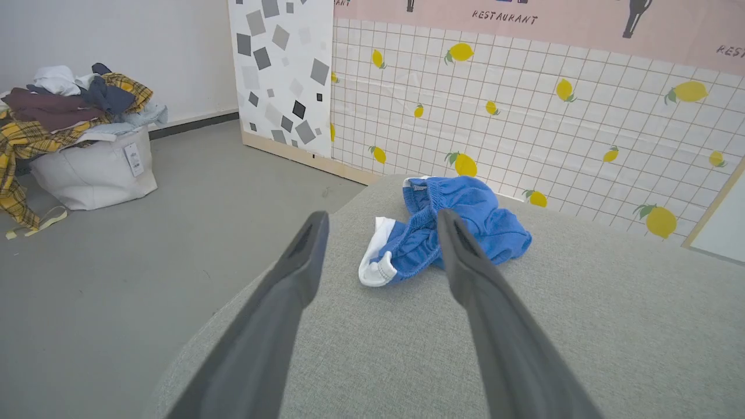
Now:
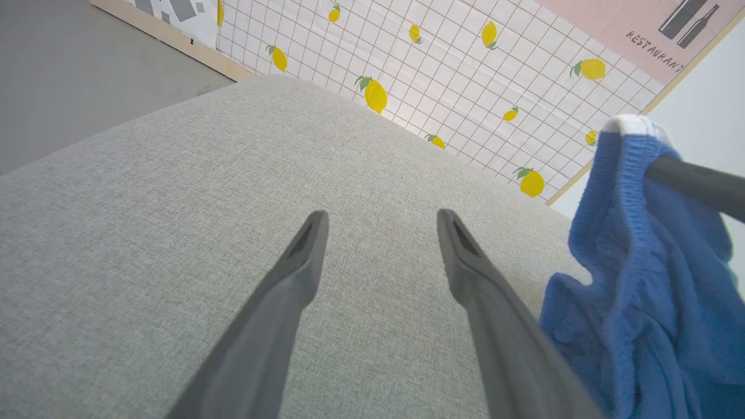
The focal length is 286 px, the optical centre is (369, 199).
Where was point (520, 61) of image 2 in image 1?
[605, 104]
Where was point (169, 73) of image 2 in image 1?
[301, 182]
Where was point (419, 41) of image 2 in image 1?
[496, 112]
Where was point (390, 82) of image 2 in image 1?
[477, 152]
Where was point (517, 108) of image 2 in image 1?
[616, 147]
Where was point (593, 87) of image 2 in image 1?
[698, 108]
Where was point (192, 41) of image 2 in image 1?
[314, 155]
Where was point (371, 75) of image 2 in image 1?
[458, 150]
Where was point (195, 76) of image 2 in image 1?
[318, 180]
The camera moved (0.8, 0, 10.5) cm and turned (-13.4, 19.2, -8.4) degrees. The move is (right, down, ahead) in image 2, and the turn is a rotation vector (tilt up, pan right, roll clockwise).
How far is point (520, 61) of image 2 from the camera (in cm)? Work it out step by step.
Match in image 1: (605, 104)
Lens distortion: too large to triangulate
Depth by eye ≈ 75.5 cm
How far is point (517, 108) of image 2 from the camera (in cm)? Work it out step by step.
Match in image 1: (616, 147)
Lens distortion: too large to triangulate
Depth by eye ≈ 81.9 cm
